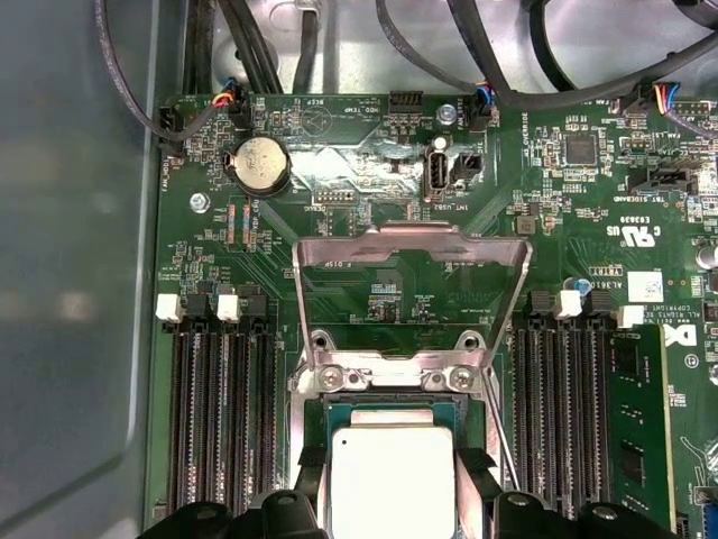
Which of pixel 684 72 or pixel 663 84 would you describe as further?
pixel 684 72

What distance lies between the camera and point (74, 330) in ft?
0.410

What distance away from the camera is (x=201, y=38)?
192 mm

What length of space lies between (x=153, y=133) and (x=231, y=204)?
0.132 ft

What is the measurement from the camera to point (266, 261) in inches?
6.58

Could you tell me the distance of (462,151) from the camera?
6.73 inches

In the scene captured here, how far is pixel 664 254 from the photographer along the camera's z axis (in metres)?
0.167

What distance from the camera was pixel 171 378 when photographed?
160mm

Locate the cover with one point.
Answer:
(408, 234)

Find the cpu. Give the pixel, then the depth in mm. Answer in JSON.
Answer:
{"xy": [393, 478], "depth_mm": 148}

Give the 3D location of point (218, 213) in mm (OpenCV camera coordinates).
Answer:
(-53, -24, 169)

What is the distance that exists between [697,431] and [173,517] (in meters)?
0.177

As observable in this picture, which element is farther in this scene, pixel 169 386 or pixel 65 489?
pixel 169 386

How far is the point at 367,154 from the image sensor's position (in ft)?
0.561

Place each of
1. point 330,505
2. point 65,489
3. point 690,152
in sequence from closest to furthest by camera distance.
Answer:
point 65,489, point 330,505, point 690,152

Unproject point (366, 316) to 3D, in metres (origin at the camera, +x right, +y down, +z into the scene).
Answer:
(0.003, 0.015, 0.165)

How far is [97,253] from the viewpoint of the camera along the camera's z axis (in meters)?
0.136

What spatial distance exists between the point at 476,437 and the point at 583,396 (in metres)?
0.041
